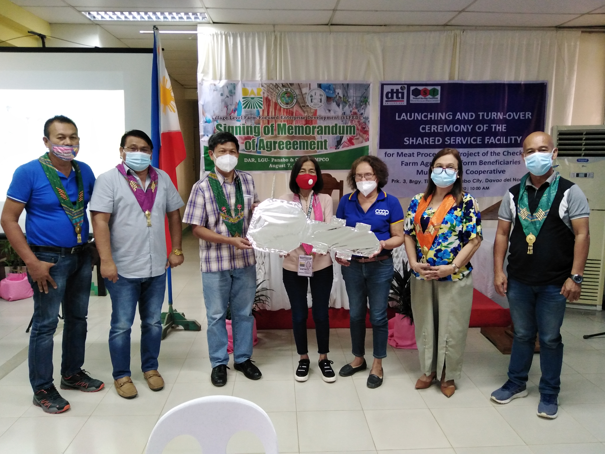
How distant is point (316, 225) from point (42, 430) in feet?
5.99

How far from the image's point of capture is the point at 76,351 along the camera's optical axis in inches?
102

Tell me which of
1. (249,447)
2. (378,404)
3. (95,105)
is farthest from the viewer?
(95,105)

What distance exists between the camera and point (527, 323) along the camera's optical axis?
7.88 feet

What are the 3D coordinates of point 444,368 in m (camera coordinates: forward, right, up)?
(2.64, 0.90, -0.90)

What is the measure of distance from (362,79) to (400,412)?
8.95ft

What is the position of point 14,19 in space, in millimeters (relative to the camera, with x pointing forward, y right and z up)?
(3787, -2619, 1885)

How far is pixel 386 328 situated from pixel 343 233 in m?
0.77

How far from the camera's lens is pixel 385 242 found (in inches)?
95.4

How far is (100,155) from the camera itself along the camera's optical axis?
11.8 ft

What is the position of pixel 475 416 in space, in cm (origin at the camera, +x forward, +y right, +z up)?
(234, 97, -106)

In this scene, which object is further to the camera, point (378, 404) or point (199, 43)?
point (199, 43)

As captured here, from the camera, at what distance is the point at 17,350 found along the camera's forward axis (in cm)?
322

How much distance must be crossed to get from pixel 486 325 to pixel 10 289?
4.73 meters

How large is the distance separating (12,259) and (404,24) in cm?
468

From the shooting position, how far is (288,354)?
316 cm

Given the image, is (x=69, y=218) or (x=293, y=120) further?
(x=293, y=120)

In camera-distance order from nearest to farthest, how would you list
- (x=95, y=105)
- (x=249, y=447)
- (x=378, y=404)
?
(x=249, y=447) < (x=378, y=404) < (x=95, y=105)

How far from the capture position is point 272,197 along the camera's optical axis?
3.77 meters

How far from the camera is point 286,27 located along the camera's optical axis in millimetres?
3727

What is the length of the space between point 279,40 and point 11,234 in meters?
2.61

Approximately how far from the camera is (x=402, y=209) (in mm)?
3676

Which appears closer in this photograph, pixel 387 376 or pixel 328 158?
pixel 387 376
